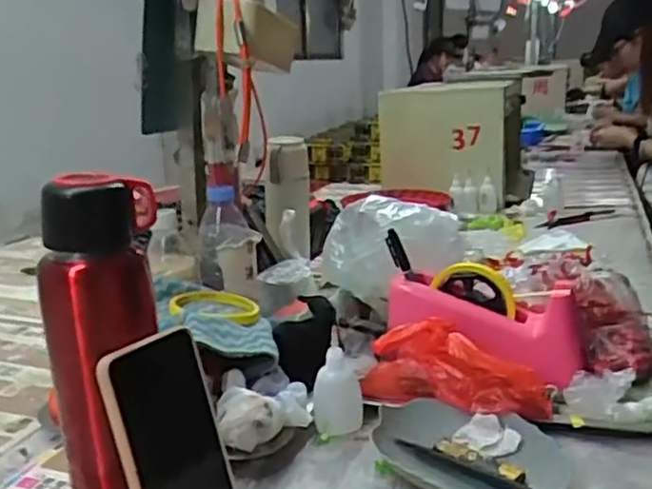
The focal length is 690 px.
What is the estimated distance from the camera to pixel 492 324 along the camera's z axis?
2.228 feet

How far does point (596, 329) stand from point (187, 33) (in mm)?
584

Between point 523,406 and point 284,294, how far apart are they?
1.063 feet

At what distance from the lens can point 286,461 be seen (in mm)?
583

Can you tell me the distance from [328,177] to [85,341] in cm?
149.7

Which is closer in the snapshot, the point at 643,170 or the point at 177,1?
the point at 177,1

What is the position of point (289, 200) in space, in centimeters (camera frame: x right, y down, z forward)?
(-5.8, -7.1, 109.5)

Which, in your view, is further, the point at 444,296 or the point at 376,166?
the point at 376,166

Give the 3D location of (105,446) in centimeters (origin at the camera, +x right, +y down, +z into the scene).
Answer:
(-15.4, 14.1, 47.8)

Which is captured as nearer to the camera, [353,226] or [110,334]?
[110,334]

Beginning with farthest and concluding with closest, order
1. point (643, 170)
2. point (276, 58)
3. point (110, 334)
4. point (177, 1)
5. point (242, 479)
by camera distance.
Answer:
1. point (643, 170)
2. point (276, 58)
3. point (177, 1)
4. point (242, 479)
5. point (110, 334)

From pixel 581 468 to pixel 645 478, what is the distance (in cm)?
4.9

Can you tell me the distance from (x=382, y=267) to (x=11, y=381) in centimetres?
43.8

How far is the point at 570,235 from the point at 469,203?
0.920 feet

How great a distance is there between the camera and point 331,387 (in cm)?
62.7

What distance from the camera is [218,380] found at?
0.620 meters

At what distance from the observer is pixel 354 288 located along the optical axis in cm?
76.7

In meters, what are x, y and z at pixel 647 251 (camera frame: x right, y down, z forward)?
(0.526, 0.012, 1.123)

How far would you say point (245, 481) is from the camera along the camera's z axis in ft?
1.844

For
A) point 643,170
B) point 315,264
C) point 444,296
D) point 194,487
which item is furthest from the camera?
point 643,170

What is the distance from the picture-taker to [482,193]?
145.7 centimetres

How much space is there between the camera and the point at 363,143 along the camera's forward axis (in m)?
1.924

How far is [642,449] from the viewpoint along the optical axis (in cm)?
57.7
